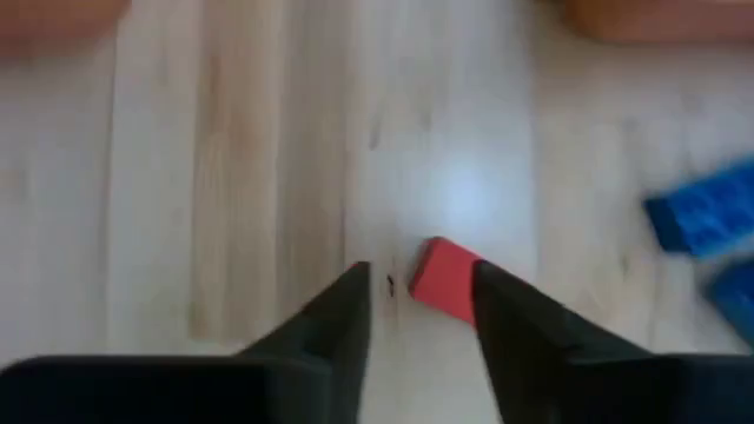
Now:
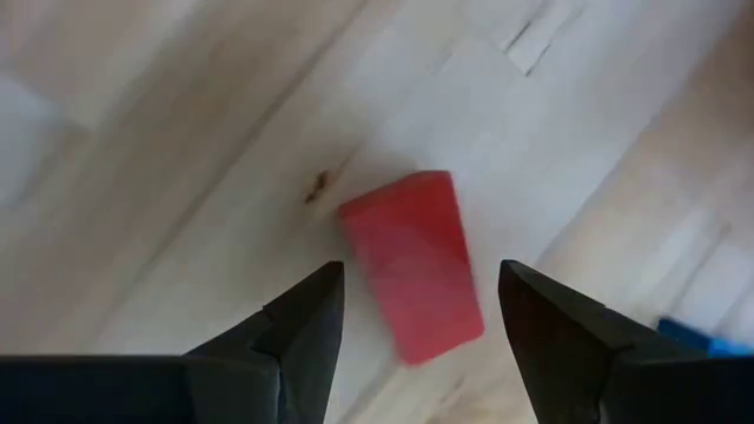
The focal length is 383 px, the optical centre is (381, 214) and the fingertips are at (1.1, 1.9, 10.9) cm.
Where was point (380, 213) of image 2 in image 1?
[429, 272]
